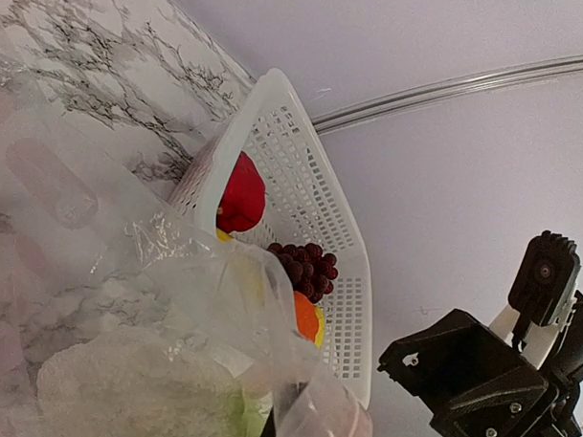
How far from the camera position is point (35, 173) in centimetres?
16.3

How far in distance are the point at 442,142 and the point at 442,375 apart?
57.3 cm

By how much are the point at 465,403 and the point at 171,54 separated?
1.326 ft

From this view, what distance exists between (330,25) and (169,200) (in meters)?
0.388

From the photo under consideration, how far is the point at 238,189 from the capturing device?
26.5 centimetres

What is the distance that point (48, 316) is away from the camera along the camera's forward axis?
0.498 ft

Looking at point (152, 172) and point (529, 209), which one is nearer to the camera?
point (152, 172)

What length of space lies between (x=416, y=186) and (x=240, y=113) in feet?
1.704

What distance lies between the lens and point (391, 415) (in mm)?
567

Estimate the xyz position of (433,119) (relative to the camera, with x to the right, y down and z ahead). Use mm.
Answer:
(316, -225, 655)

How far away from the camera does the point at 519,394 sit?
122mm

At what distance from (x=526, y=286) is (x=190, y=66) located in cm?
40.2

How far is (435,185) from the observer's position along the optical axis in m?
0.627

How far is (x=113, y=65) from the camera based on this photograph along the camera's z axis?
239mm

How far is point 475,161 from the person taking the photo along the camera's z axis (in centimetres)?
60.0

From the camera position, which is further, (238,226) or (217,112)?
(217,112)

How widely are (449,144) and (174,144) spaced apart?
1.861 feet

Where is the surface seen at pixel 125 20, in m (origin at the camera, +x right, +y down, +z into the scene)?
(-0.168, -0.202, 0.257)

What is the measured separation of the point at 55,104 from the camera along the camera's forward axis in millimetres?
182

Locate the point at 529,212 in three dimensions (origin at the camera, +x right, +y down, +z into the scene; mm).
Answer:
(480, -15, 531)

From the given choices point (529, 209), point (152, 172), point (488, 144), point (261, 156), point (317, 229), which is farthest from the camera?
point (488, 144)

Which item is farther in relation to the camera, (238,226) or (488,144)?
(488,144)

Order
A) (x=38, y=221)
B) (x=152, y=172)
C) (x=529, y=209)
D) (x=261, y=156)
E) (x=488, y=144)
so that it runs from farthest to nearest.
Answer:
(x=488, y=144) > (x=529, y=209) > (x=261, y=156) > (x=152, y=172) > (x=38, y=221)
